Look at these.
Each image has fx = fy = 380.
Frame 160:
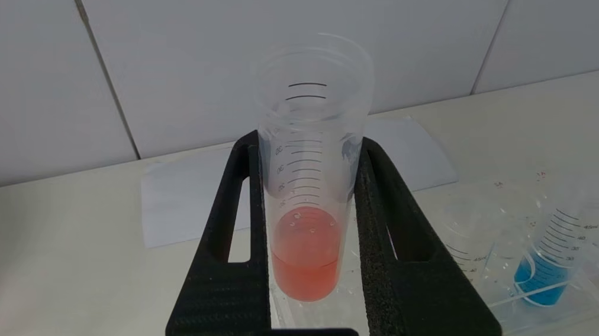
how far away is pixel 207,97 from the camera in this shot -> Somewhere near 37.1 centimetres.
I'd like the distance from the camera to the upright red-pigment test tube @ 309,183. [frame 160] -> Its depth is about 11.1 centimetres.
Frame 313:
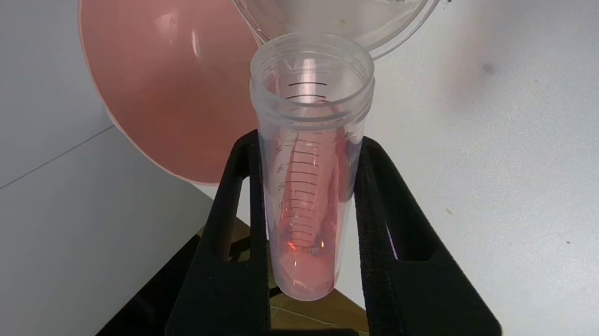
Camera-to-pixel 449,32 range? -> Its depth is about 21.3 centimetres.
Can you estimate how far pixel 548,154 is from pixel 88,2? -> ~28.8 centimetres
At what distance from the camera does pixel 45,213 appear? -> 39.6 centimetres.
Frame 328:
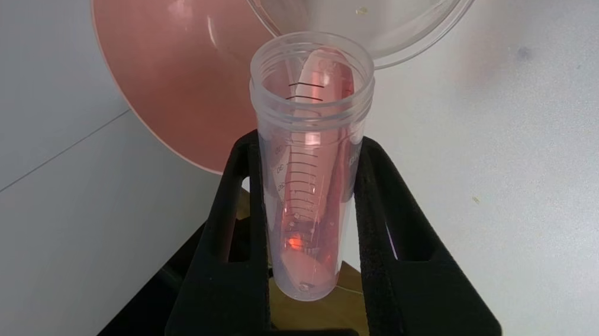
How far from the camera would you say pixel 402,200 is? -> Its depth is about 9.8 centimetres.
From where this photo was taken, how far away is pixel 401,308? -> Its depth is about 7.0 centimetres.
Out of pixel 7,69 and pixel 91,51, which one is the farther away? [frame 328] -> The farther one is pixel 91,51.
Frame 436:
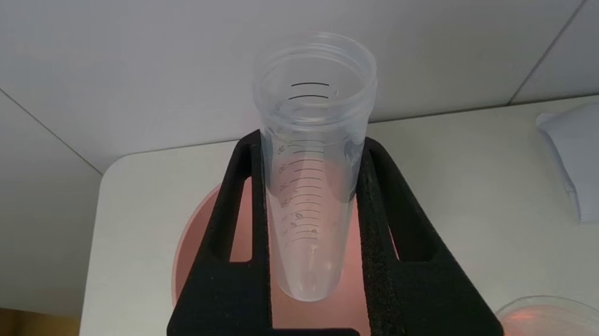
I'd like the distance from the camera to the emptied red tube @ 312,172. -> It's roughly 10.9 centimetres from the lens.
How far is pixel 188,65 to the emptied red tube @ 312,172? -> It's about 18.6 centimetres.
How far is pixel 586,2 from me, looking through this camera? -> Around 26.2 centimetres.
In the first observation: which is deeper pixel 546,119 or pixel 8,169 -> Pixel 546,119, I'd say.
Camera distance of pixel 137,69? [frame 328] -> Maybe 26.3 centimetres.
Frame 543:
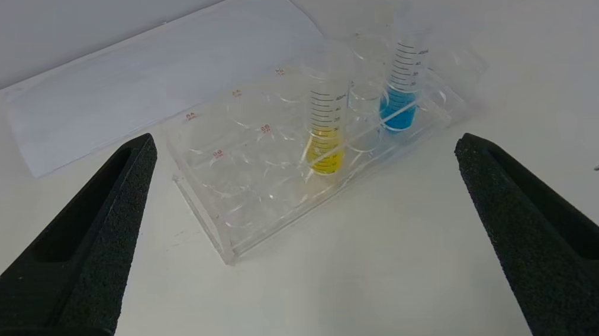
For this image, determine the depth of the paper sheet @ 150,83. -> The camera is 35.2 centimetres from the paper sheet @ 150,83.
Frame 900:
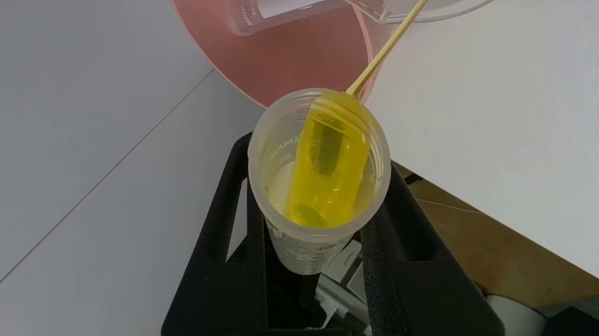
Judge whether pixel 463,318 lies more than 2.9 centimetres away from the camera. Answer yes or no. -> Yes
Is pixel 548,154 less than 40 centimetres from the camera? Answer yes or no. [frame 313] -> Yes
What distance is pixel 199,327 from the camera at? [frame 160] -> 6.7 centimetres or so.
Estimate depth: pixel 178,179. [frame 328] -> Approximately 62.8 centimetres.
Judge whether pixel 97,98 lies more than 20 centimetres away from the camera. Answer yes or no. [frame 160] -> Yes
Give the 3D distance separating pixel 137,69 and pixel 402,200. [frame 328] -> Estimated: 23.1 centimetres.
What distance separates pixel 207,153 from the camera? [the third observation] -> 26.8 centimetres.
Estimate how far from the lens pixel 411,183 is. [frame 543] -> I'd say 32.8 centimetres.
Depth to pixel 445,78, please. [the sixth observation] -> I'd say 27.1 centimetres.
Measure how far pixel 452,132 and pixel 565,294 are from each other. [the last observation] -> 203.0 centimetres or so.
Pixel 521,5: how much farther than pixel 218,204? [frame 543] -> Around 16.8 centimetres deeper.
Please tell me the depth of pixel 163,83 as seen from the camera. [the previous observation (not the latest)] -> It's roughly 35.5 centimetres from the lens.
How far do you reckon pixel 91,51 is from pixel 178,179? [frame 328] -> It comes to 32.5 centimetres.
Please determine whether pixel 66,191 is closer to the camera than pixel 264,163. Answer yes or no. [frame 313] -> No
